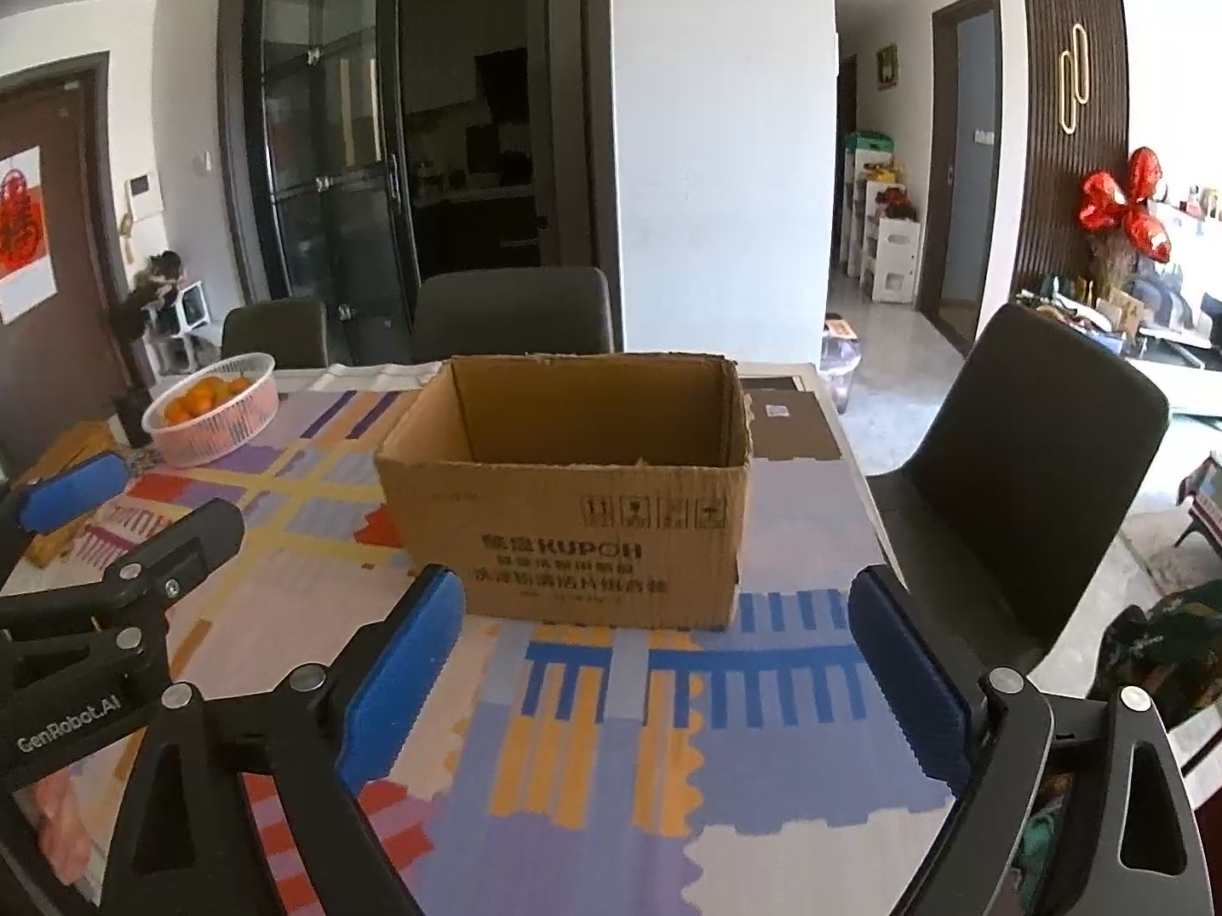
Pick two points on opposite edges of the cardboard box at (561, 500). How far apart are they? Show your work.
Actual size: about 20.7 cm
Opposite edges: (559, 624), (565, 355)
Apparent size = sqrt((565 - 559)^2 + (624 - 355)^2) = 269 px
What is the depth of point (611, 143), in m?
1.276
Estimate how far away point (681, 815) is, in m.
0.237
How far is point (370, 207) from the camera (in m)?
1.530
